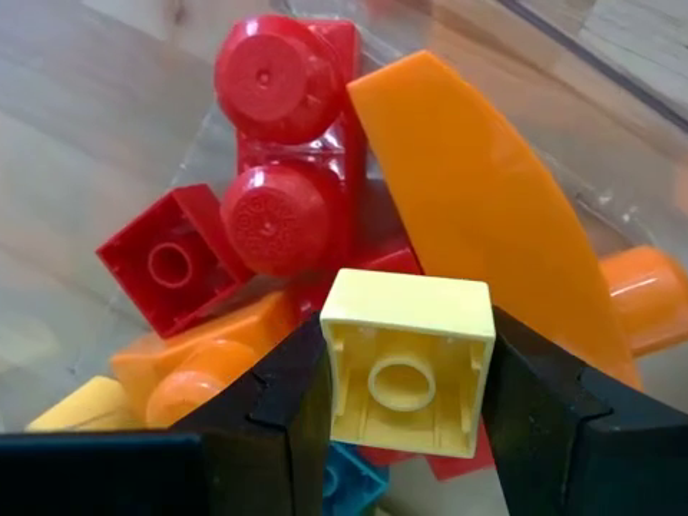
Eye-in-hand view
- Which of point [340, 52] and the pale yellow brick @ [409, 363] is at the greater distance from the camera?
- Point [340, 52].
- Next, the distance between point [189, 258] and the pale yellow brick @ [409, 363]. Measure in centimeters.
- Approx. 7.2 centimeters.
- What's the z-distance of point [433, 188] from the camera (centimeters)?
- Approx. 10.6 centimeters.
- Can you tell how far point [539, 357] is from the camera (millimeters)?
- Approx. 77 millimeters.
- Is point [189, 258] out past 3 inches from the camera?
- Yep.
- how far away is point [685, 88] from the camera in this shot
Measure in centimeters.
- Approx. 12.2 centimeters.
